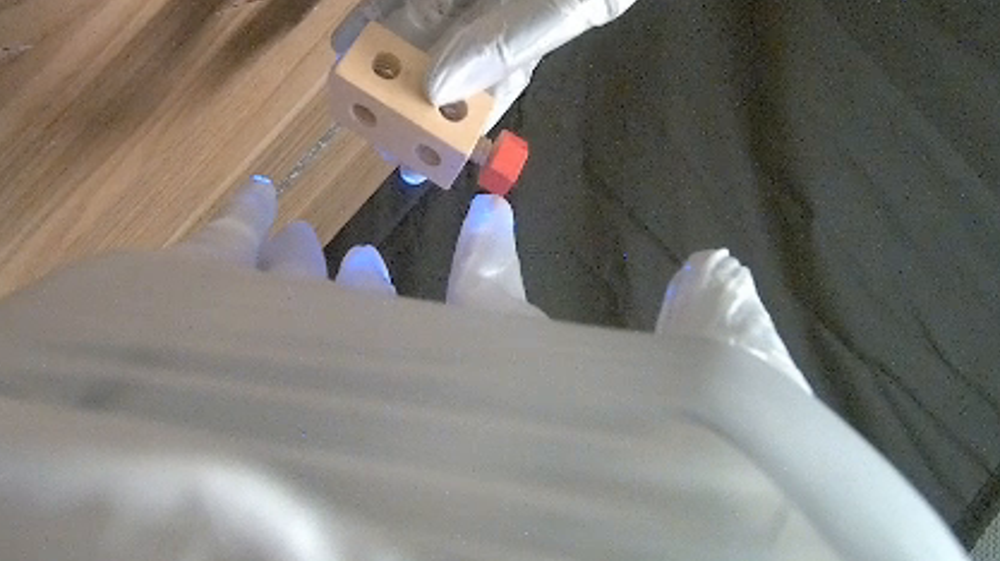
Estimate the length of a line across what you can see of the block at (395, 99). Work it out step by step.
Real size ≈ 6.4 cm
Opposite edges: (339, 63), (471, 149)
Size in pixels = √((471 − 339)² + (149 − 63)²) = 158 px
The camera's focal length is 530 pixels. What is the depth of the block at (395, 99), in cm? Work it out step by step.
Distance from the camera = focal length × real size ÷ size in pixels = 530 × 6.4 ÷ 158 = 21.5 cm
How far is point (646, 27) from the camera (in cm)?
76.1
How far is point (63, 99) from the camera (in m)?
0.222
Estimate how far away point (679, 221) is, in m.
0.725
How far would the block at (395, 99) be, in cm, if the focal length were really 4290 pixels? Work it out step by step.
Distance from the camera = focal length × real size ÷ size in pixels = 4290 × 6.4 ÷ 158 = 173.8 cm
